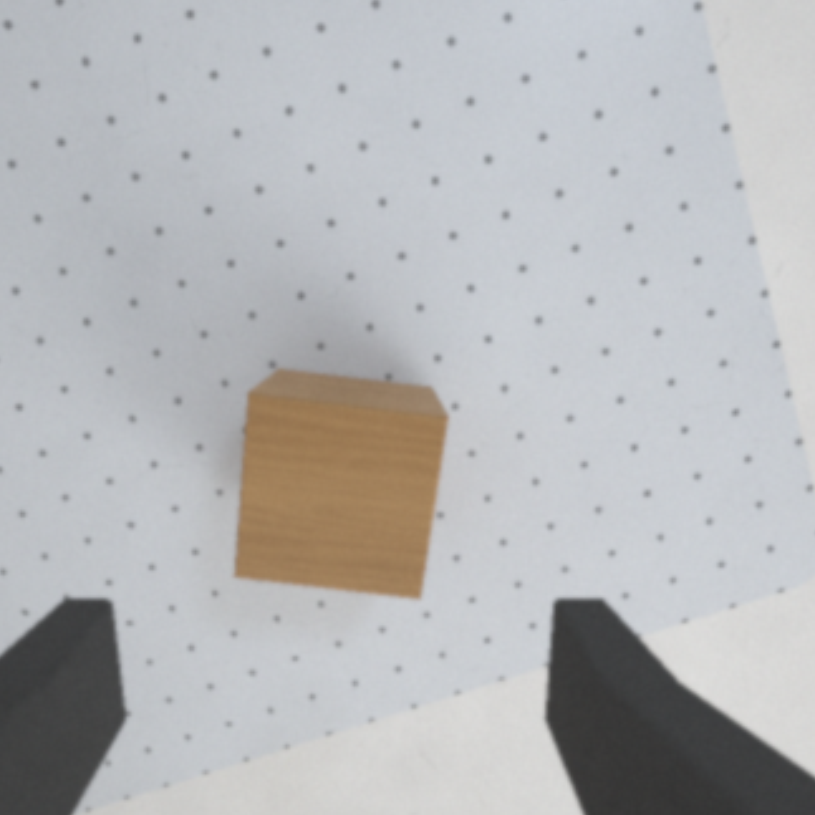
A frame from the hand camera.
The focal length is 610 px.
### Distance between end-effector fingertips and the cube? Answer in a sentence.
Distance is 3.1 inches.

